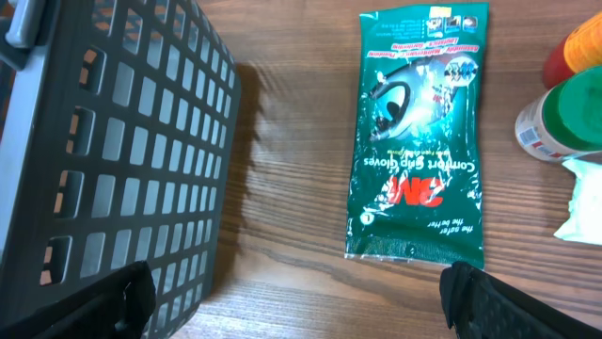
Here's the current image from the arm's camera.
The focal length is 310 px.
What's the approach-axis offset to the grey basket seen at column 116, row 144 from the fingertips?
11.1 cm
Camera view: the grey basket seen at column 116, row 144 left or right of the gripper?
Left
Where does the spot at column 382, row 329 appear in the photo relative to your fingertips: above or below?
Below
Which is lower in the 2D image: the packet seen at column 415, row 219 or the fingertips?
The fingertips
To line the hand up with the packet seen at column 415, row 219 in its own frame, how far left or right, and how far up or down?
Right by 12.3 cm, down by 12.1 cm
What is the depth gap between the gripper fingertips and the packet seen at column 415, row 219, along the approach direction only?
20.2 cm
